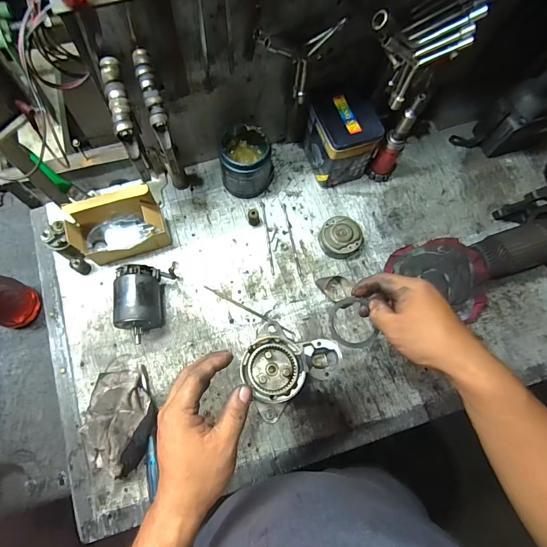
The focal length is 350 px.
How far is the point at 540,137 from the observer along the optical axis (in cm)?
71.9

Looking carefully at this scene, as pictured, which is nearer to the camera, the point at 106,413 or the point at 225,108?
the point at 106,413

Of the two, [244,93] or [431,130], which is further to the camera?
[431,130]

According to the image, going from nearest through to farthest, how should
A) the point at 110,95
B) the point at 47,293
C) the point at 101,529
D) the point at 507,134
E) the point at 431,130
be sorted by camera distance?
the point at 110,95, the point at 101,529, the point at 47,293, the point at 507,134, the point at 431,130

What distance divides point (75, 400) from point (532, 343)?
789mm

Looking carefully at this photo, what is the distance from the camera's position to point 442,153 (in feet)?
2.410

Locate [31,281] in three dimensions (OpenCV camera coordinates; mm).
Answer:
(-464, 16, 644)

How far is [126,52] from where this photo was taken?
442 millimetres

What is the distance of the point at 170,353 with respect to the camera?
57.8cm

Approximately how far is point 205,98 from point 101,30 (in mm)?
171

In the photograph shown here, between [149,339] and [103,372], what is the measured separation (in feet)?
0.296

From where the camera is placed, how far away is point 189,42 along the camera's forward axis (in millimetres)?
464

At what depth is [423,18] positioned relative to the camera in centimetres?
51.6

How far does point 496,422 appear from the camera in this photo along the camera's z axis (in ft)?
1.131

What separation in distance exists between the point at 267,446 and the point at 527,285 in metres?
0.553

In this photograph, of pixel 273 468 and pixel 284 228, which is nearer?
pixel 273 468

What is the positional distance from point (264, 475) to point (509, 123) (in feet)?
2.440

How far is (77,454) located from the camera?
0.523m

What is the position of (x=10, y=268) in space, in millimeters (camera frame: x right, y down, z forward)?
(-506, -8, 645)

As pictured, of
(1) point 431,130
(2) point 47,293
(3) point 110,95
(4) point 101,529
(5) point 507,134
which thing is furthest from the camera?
(1) point 431,130

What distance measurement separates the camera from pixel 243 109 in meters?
0.605

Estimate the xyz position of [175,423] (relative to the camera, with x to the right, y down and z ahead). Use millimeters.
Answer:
(-94, 144, 324)

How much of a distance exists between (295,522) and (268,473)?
0.246m
